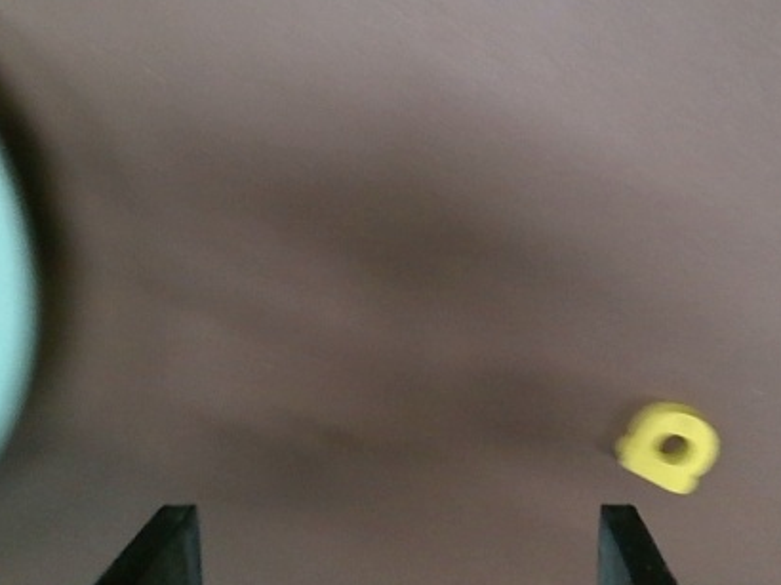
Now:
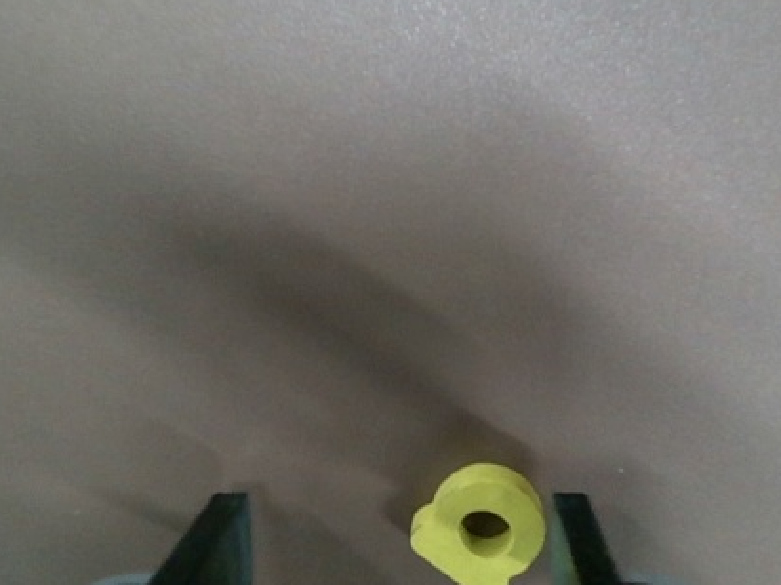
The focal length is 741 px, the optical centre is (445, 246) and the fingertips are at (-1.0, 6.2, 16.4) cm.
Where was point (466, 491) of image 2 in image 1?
[654, 421]
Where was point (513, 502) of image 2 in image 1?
[691, 426]
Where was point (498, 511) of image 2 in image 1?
[680, 433]
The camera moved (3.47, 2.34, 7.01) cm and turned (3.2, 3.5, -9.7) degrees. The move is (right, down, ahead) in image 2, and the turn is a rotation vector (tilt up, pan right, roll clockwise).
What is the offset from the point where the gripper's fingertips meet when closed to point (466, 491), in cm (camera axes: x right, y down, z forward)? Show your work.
In image 1: (654, 421)
Lens distortion: small
Without the rotation = (654, 421) rotated by (-3.2, -3.5, 9.7) degrees = (573, 492)
Shift in x = 573 − 466 = 107 px
Pixels from centre = 573 − 445 = 128 px
Depth = (focal length × move right − pixels from centre × move ahead) / shift = (741 × 3.47 − 128 × 7.01) / 107 = (2571.27 − 897.28) / 107 = 1673.99 / 107 = 15.6 cm
Right of the camera = (x − centre x) × depth / focal length = (466 − 445) × 15.6 / 741 = 0.4 cm
Down from the camera = (y − centre y) × depth / focal length = (491 − 246) × 15.6 / 741 = 5.2 cm
Offset = (right, down, depth) − fingertips = (0.4, 5.2, 15.6) − (-1.0, 6.2, 16.4) = (1.4, -1.0, -0.8) cm
Between the fingers? maybe
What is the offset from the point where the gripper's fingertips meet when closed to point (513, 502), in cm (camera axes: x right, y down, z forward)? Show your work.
In image 1: (691, 426)
Lens distortion: small
Without the rotation = (691, 426) rotated by (-3.2, -3.5, 9.7) degrees = (608, 502)
Shift in x = 608 − 513 = 95 px
Pixels from centre = 608 − 445 = 163 px
Depth = (focal length × move right − pixels from centre × move ahead) / shift = (741 × 3.47 − 163 × 7.01) / 95 = (2571.27 − 1142.63) / 95 = 1428.64 / 95 = 15.0 cm
Right of the camera = (x − centre x) × depth / focal length = (513 − 445) × 15.0 / 741 = 1.4 cm
Down from the camera = (y − centre y) × depth / focal length = (502 − 246) × 15.0 / 741 = 5.2 cm
Offset = (right, down, depth) − fingertips = (1.4, 5.2, 15.0) − (-1.0, 6.2, 16.4) = (2.4, -1.0, -1.4) cm
Between the fingers? maybe
